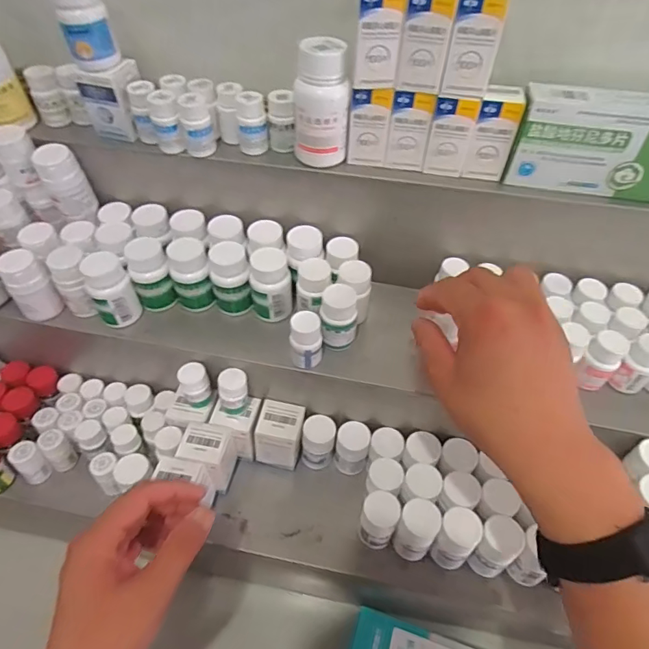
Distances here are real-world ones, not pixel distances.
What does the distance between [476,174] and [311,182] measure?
0.504ft

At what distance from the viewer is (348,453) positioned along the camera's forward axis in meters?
0.465

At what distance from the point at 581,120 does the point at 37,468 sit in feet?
1.855

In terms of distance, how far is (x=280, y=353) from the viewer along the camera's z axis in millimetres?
446

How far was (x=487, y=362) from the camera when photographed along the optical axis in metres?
0.263

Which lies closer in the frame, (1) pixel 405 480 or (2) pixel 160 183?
(1) pixel 405 480

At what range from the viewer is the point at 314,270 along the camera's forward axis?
0.418 metres

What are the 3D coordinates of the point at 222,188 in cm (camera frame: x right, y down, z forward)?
(-10.3, -13.7, 46.0)

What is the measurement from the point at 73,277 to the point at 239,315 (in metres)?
0.152

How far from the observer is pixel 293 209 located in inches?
17.90

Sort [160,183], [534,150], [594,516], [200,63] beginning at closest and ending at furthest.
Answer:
[594,516] → [534,150] → [200,63] → [160,183]

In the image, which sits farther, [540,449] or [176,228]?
[176,228]

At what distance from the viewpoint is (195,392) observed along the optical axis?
43.1 cm

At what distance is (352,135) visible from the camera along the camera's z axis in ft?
1.265

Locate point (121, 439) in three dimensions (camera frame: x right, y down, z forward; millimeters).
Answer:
(-203, 115, 457)

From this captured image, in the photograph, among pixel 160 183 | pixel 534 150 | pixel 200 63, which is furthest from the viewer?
pixel 160 183

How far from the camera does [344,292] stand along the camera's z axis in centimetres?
39.6

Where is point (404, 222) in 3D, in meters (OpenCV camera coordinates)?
(0.078, -0.100, 0.449)

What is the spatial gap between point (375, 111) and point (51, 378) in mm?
425

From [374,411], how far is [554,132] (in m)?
0.291

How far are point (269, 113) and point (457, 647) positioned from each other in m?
0.527

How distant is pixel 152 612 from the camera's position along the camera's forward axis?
28.7 centimetres

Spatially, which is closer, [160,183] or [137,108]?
[137,108]
